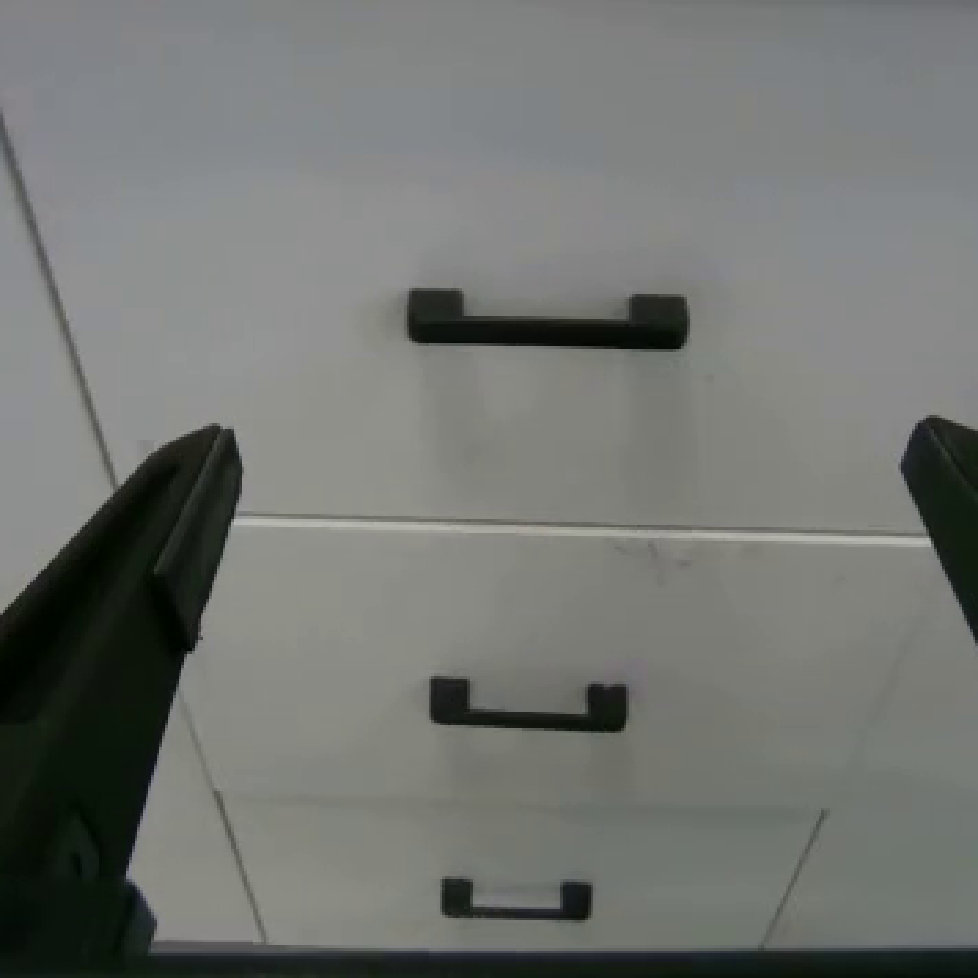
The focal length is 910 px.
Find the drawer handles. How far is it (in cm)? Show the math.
Pixel: (550, 325)
Edge pixels: (405, 316), (688, 322)
Apparent size = √((688 - 405)² + (322 - 316)²) = 283 px
True size ≈ 9.6 cm
Distance = focal length × true size / apparent size = 910 × 9.6 / 283 = 30.9 cm
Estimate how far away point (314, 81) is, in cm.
27.9
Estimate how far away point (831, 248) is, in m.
0.312
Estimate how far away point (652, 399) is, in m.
0.349
